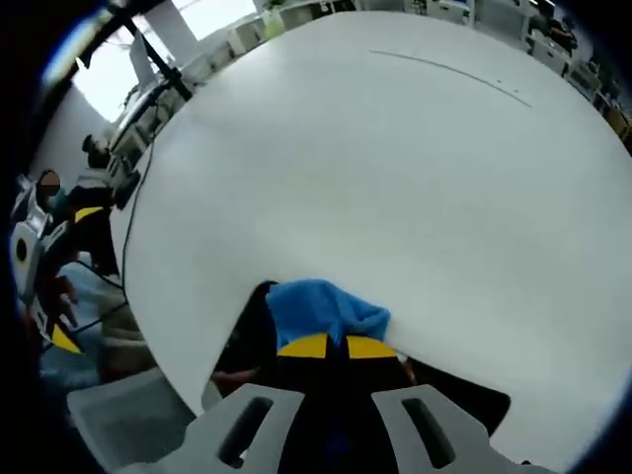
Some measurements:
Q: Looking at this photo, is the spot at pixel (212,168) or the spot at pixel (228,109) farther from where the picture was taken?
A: The spot at pixel (228,109).
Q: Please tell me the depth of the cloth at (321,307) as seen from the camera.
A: Around 12cm.
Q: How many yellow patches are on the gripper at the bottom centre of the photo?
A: There are two yellow patches.
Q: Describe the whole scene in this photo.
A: A wide-angle view looks across a large white table, with the robot's gripper at the bottom edge holding or touching a blue cloth. On the left are people and another piece of equipment with yellow and black parts, near bright windows. More furniture and people can be seen in the room beyond the table.
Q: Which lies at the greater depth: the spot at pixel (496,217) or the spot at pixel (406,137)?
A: The spot at pixel (406,137).
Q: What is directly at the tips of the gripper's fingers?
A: A crumpled piece of blue fabric is at the fingertips.
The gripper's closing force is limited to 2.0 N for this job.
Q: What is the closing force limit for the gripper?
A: 2.0 N
